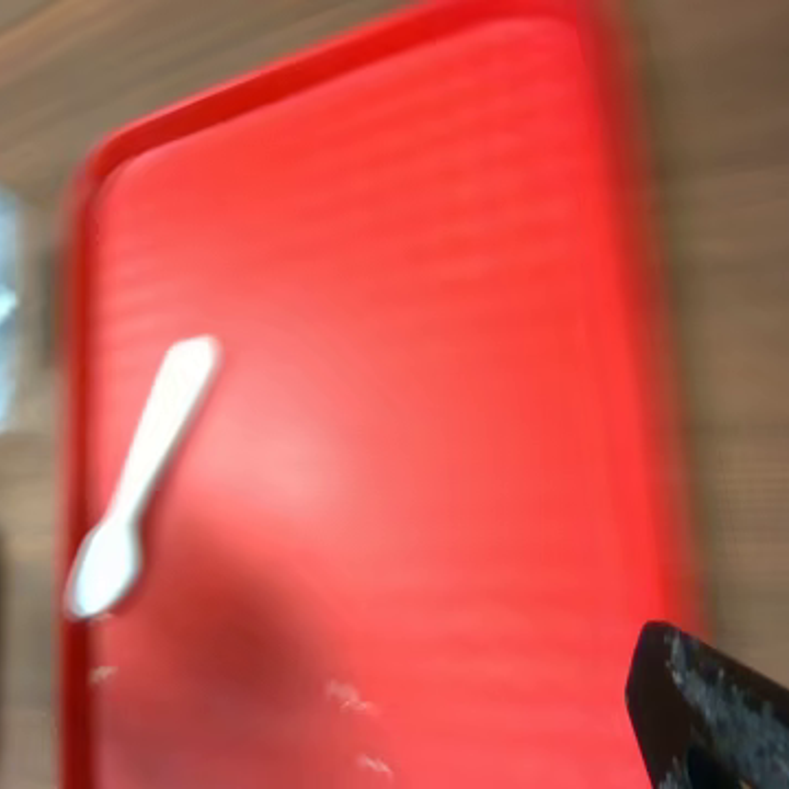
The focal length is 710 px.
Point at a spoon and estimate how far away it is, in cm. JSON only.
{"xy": [104, 577], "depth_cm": 38.2}
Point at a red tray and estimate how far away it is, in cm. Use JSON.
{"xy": [356, 218], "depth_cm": 34.2}
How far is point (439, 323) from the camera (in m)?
0.314
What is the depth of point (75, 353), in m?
0.416
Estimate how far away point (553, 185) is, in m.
0.297
